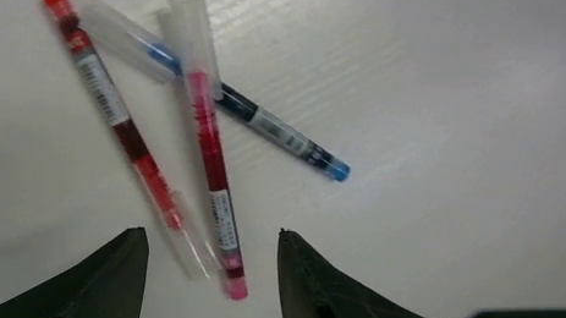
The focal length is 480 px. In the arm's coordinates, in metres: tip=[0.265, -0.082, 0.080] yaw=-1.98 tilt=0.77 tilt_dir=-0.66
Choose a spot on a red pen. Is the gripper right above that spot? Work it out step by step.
Red pen: pixel (193, 250)
Spot straight below the gripper: (177, 201)
Offset right in the image ≈ 0.007 m
Offset up in the image ≈ -0.024 m
Image right, in the arm's axes = (cos(yaw), sin(yaw)) = (cos(-1.98), sin(-1.98)) = (-0.398, -0.917)
Image up, in the arm's axes = (-sin(yaw), cos(yaw)) = (0.917, -0.398)
Move = offset right × image right + offset up × image up = 0.007 × (-0.398, -0.917) + (-0.024) × (0.917, -0.398) = (-0.025, 0.003) m
Goal = tip + move = (0.265, -0.082) + (-0.025, 0.003) = (0.240, -0.079) m
Distance to move = √((-0.025)² + 0.003²) = 0.025 m
Lined up (within 0.02 m)? 0.025 ≥ 0.02, so no
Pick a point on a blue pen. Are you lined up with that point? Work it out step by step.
Blue pen: pixel (109, 27)
Spot straight below the gripper: (177, 201)
Offset right in the image ≈ -0.027 m
Offset up in the image ≈ 0.075 m
Image right, in the arm's axes = (cos(yaw), sin(yaw)) = (cos(-1.98), sin(-1.98)) = (-0.398, -0.917)
Image up, in the arm's axes = (-sin(yaw), cos(yaw)) = (0.917, -0.398)
Move = offset right × image right + offset up × image up = -0.027 × (-0.398, -0.917) + 0.075 × (0.917, -0.398) = (0.080, -0.005) m
Goal = tip + move = (0.265, -0.082) + (0.080, -0.005) = (0.345, -0.087) m
Distance to move = √(0.080² + (-0.005)²) = 0.080 m
Lined up (within 0.02 m)? 0.080 ≥ 0.02, so no
